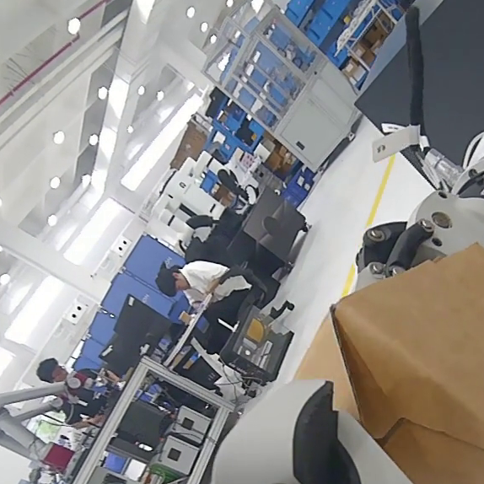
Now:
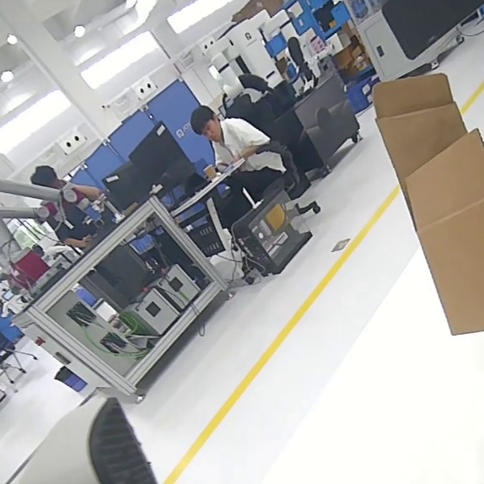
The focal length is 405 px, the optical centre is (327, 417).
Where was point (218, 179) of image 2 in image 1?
[194, 319]
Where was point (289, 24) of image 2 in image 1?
[213, 160]
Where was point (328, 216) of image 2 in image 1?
[303, 309]
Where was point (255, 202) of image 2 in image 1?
[233, 326]
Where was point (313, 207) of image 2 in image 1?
[287, 306]
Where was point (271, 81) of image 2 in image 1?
[214, 213]
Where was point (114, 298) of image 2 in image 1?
[138, 454]
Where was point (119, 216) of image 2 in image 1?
[121, 383]
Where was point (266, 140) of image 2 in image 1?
[224, 270]
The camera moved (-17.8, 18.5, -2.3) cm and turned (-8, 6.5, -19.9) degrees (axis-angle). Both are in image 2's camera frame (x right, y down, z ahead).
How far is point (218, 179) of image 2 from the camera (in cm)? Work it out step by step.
Same point in image 1: (194, 319)
Lens distortion: too large to triangulate
Depth by eye ≈ 269.8 cm
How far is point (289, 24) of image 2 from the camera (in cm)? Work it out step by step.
Same point in image 1: (213, 160)
Lens distortion: too large to triangulate
Depth by eye ≈ 361.3 cm
